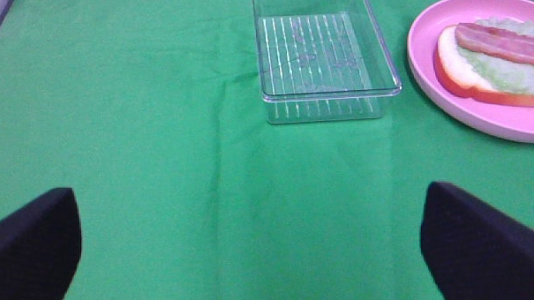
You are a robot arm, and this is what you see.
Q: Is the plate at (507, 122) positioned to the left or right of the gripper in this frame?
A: Right.
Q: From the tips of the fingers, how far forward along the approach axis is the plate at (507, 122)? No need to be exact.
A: 30 cm or so.
